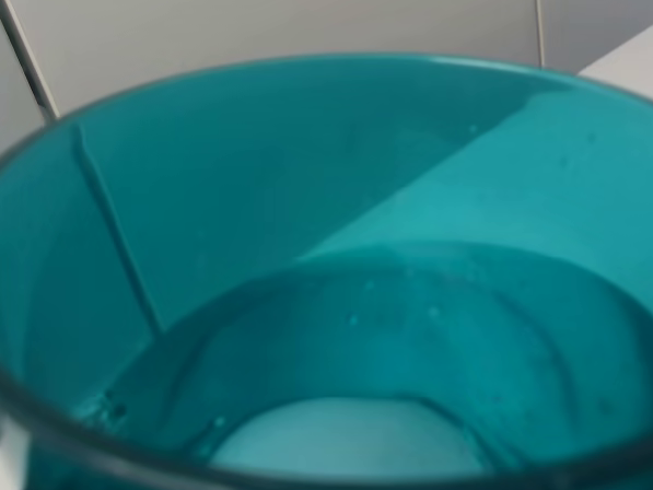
Query: Camera-to-spot at pixel [502, 37] range? Reply in plain English.
Result: The z-distance from the camera to the spot at pixel [502, 37] is 580 mm.
Query: The spot at pixel [601, 19] vs the spot at pixel [376, 27]: is the first one nearer the camera? Write 1 for yes and 0 for no.
Result: 0
Query: Tell me the distance from the viewpoint to the spot at pixel [564, 20]. Reply in plain English.
Result: The spot at pixel [564, 20] has a depth from the camera of 597 mm.
Query: How far back from the spot at pixel [109, 85] is the spot at pixel [563, 44] along the optical axis? Reply in plain English.
Result: Measured from the camera, the spot at pixel [563, 44] sits behind the spot at pixel [109, 85] by 164 mm.
Query: how far away is the spot at pixel [453, 9] from the camera in this shot
Reply in plain English.
Result: From the viewpoint of this photo, the spot at pixel [453, 9] is 543 mm away.
